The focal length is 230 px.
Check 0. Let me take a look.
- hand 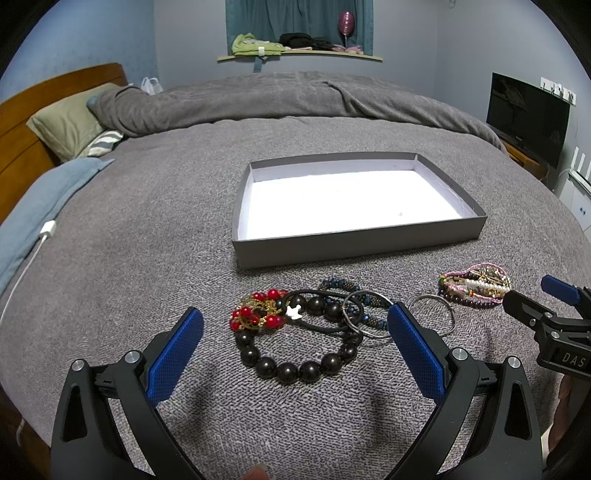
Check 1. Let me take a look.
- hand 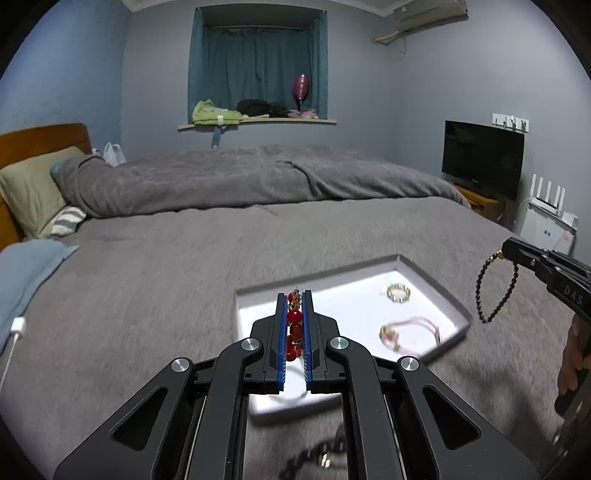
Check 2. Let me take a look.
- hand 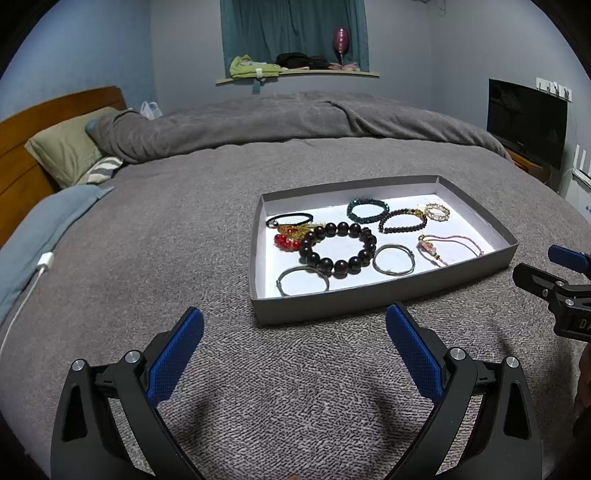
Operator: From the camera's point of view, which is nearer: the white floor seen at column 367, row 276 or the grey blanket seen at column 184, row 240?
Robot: The white floor
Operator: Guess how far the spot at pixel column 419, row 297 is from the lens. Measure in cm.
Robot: 17.9 cm
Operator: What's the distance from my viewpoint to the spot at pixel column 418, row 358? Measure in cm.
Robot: 7.1 cm
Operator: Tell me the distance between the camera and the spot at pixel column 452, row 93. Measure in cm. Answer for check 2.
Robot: 143.9 cm
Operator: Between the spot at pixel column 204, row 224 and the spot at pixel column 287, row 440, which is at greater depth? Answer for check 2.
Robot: The spot at pixel column 204, row 224
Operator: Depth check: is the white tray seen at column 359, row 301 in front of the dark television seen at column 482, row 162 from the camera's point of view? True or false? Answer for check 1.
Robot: True
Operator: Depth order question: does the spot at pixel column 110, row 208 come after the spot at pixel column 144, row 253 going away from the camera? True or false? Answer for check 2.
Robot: True
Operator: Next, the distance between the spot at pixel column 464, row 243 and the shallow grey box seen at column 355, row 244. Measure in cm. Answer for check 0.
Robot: 14.7 cm
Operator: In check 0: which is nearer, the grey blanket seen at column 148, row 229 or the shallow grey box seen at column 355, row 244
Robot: The shallow grey box
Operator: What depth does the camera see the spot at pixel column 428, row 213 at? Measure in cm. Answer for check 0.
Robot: 26.4 cm
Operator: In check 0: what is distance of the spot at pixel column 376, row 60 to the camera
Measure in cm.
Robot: 163.8 cm
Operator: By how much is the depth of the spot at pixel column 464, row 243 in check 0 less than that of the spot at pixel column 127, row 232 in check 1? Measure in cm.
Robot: 34.6 cm
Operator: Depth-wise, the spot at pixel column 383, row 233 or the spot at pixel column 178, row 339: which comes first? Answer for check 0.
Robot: The spot at pixel column 178, row 339
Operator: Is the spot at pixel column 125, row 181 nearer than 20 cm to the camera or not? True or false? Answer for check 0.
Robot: False
